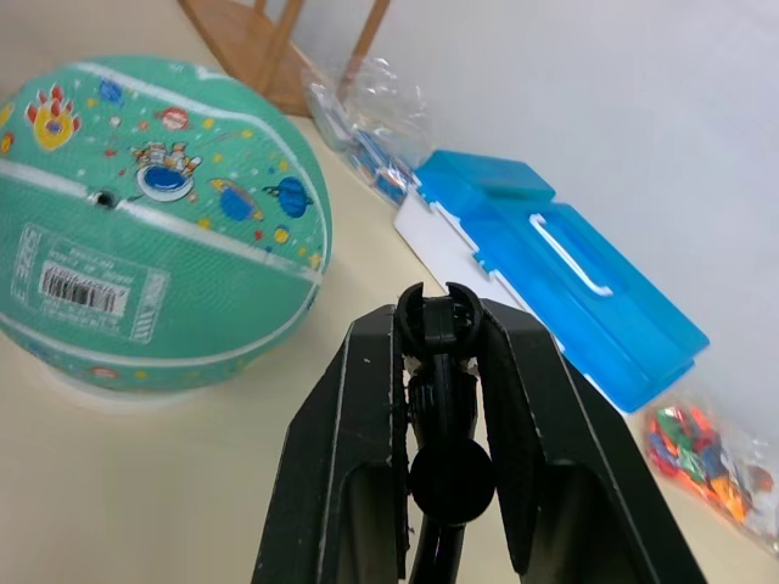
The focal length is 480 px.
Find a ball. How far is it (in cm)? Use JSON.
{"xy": [166, 224], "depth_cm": 18.7}
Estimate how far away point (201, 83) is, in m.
0.22
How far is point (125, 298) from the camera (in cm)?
18.7
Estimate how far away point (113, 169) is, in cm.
18.4
